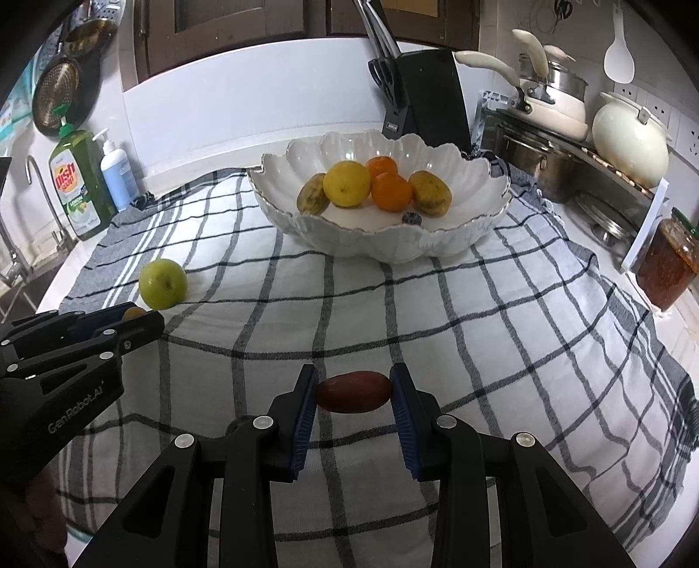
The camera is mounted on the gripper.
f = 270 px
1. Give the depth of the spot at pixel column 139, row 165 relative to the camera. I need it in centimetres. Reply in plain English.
From the viewpoint of this photo, the spot at pixel column 139, row 165 is 37.5 centimetres away.
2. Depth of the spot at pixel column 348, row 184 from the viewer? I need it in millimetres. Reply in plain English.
In this image, the depth of the spot at pixel column 348, row 184 is roughly 271 millimetres.
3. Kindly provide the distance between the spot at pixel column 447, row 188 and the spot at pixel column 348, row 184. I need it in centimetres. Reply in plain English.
A straight line from the spot at pixel column 447, row 188 to the spot at pixel column 348, row 184 would be 11.7 centimetres long.
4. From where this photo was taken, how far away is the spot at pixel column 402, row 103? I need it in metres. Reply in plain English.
In camera coordinates, the spot at pixel column 402, row 103 has a depth of 0.353 metres.
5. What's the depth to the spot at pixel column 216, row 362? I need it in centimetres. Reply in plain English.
From the lens, the spot at pixel column 216, row 362 is about 17.7 centimetres away.
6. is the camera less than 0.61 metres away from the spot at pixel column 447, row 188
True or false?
true
